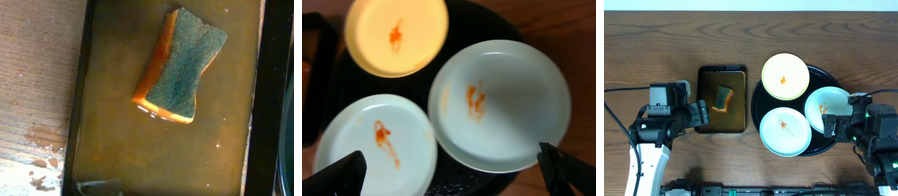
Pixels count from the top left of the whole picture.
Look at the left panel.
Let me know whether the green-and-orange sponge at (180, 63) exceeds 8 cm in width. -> no
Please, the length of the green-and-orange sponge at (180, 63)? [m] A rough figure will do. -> I'd say 0.09 m.
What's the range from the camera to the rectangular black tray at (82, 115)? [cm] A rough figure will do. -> It's roughly 24 cm from the lens.
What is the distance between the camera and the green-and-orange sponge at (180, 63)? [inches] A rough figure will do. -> About 9 in from the camera.
